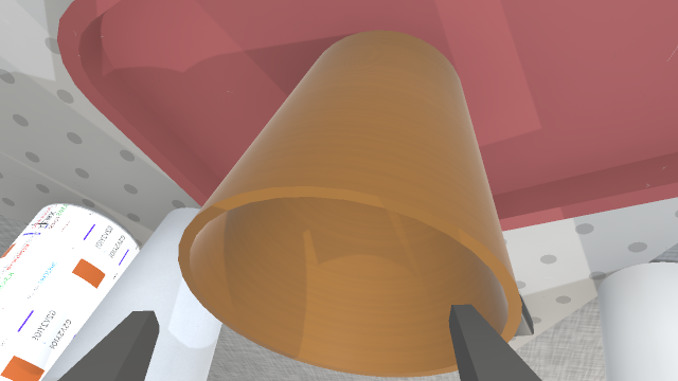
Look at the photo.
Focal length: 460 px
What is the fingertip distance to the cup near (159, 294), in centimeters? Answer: The gap is 13.0 centimeters.
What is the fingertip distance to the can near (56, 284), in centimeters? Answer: The gap is 19.3 centimeters.
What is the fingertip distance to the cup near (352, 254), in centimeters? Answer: The gap is 6.3 centimeters.
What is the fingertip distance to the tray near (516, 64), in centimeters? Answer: The gap is 11.2 centimeters.
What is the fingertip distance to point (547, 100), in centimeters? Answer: The gap is 11.8 centimeters.
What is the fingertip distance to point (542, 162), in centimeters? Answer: The gap is 12.6 centimeters.
